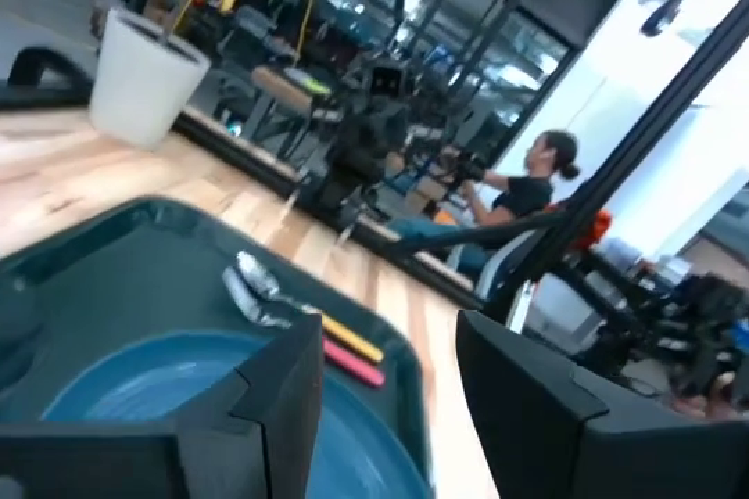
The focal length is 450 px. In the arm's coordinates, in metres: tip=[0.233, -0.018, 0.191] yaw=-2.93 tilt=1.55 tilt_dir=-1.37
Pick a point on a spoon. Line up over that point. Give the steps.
Spoon: at (255, 275)
Going straight down, the gripper lands: below the picture
Gap right in the picture ≈ -0.019 m
Gap up in the picture ≈ 0.352 m
Picture right, in the arm's axes = (cos(yaw), sin(yaw)) = (cos(-2.93), sin(-2.93)) = (-0.978, -0.210)
Picture up, in the arm's axes = (-sin(yaw), cos(yaw)) = (0.210, -0.978)
Move = gap right · picture right + gap up · picture up = -0.019 · (-0.978, -0.210) + 0.352 · (0.210, -0.978) = (0.093, -0.340) m
New position = tip + move = (0.233, -0.018) + (0.093, -0.340) = (0.326, -0.358) m
Length of the move = √(0.093² + (-0.340)²) = 0.352 m
Lined up already (within 0.02 m)? 0.352 ≥ 0.02, so no
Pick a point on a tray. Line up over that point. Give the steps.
Tray: at (124, 275)
Going straight down, the gripper lands: below the picture
Gap right in the picture ≈ -0.119 m
Gap up in the picture ≈ 0.260 m
Picture right, in the arm's axes = (cos(yaw), sin(yaw)) = (cos(-2.93), sin(-2.93)) = (-0.978, -0.210)
Picture up, in the arm's axes = (-sin(yaw), cos(yaw)) = (0.210, -0.978)
Move = gap right · picture right + gap up · picture up = -0.119 · (-0.978, -0.210) + 0.260 · (0.210, -0.978) = (0.171, -0.229) m
New position = tip + move = (0.233, -0.018) + (0.171, -0.229) = (0.404, -0.247) m
Length of the move = √(0.171² + (-0.229)²) = 0.286 m
Lined up already (within 0.02 m)? 0.286 ≥ 0.02, so no
